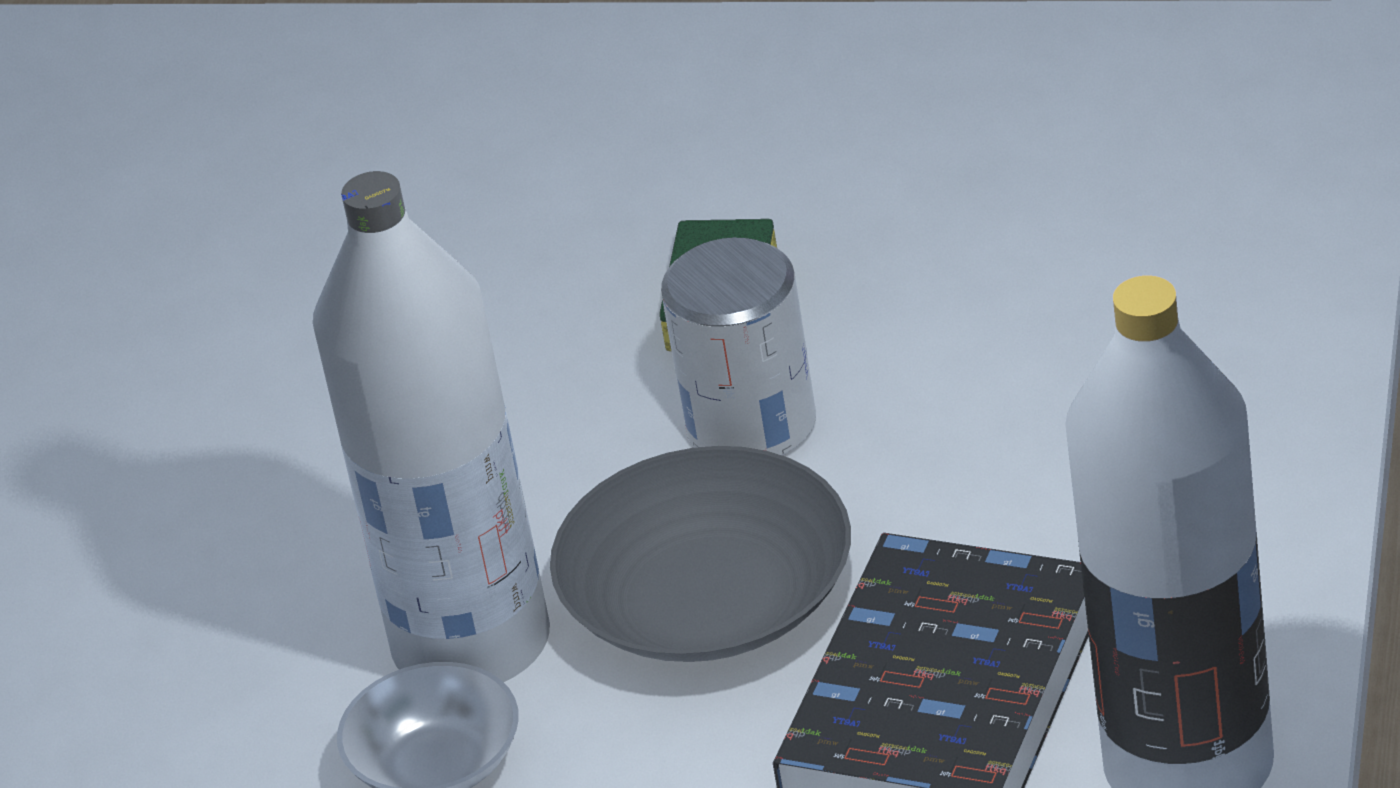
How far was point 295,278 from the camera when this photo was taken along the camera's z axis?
2.95m

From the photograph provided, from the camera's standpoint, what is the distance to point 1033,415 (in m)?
2.77

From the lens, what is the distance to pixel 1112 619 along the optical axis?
8.021 ft

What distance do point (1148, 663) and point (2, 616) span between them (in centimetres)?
68.1

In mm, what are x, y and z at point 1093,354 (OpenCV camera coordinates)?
(222, -22, 2801)

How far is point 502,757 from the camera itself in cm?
258.3

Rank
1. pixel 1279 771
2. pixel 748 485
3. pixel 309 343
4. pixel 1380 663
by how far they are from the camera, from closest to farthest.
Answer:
1. pixel 1279 771
2. pixel 748 485
3. pixel 309 343
4. pixel 1380 663

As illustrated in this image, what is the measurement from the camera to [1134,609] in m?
2.43

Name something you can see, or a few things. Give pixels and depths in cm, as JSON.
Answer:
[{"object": "bottle", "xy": [1169, 556], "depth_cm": 240.1}, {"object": "bowl", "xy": [701, 552], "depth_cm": 271.3}]

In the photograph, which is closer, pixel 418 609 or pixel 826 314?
pixel 418 609

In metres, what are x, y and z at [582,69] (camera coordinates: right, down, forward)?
(-0.073, -0.201, 3.068)

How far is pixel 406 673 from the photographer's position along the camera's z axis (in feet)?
8.65

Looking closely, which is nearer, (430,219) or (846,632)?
(846,632)

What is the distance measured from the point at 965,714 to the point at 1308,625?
19.8 centimetres

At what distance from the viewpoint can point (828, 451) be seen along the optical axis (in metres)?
2.77

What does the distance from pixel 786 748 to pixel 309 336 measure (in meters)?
0.49

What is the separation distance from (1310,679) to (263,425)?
0.64 meters

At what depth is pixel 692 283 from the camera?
8.927 ft
